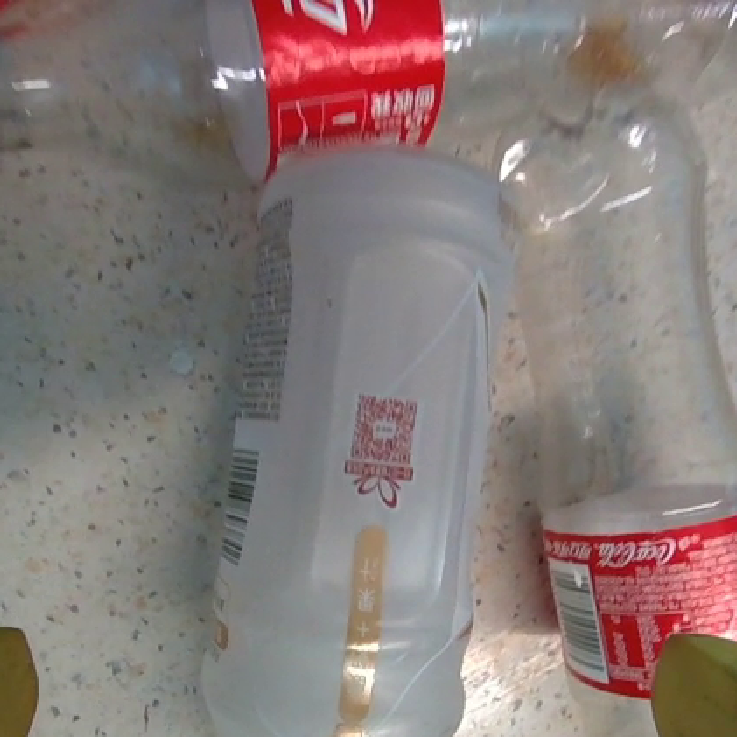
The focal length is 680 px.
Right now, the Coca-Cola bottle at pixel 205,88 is 130 millimeters from the gripper tips.
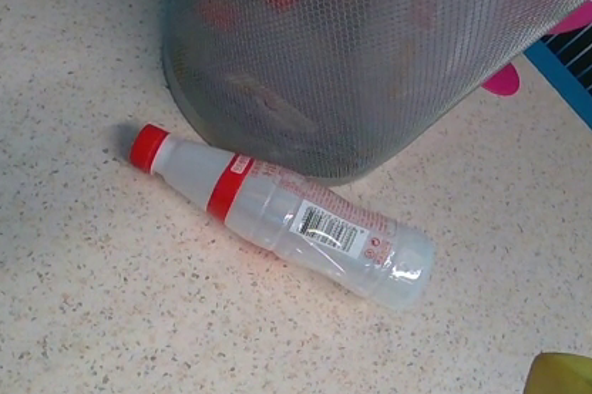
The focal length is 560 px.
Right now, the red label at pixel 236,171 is 262 millimeters from the gripper tips.
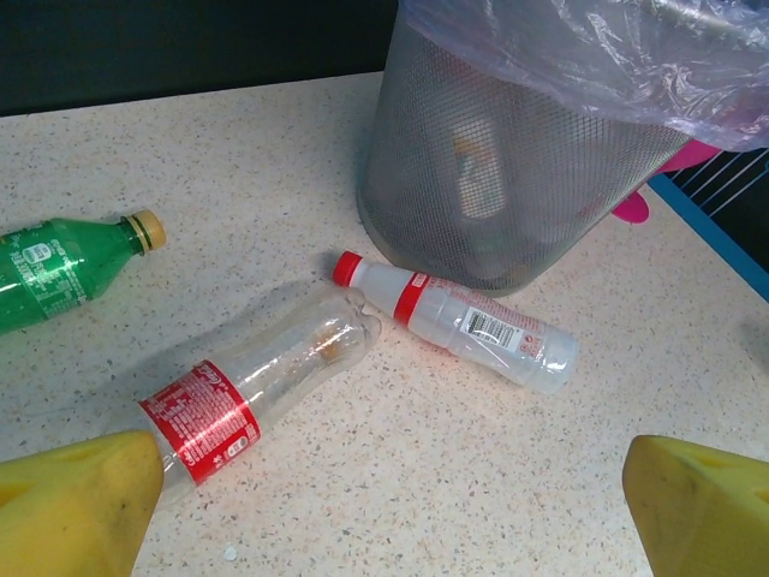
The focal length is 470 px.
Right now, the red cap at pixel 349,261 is 306 millimeters from the gripper tips.
